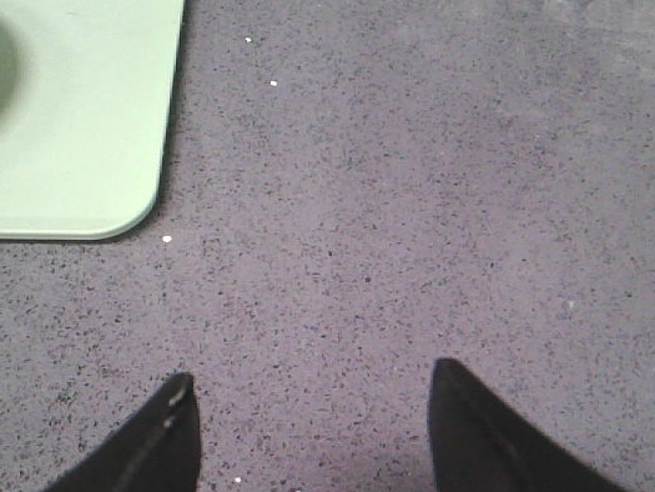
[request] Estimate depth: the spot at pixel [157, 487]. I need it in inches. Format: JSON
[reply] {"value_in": 3}
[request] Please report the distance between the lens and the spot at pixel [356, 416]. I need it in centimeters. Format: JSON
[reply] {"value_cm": 30}
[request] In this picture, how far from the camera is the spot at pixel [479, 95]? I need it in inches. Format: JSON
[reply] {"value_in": 17}
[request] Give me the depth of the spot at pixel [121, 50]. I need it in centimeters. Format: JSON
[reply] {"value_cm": 43}
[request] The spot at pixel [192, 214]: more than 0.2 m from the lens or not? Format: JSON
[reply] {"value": true}
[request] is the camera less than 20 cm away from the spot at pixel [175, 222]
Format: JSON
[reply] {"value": false}
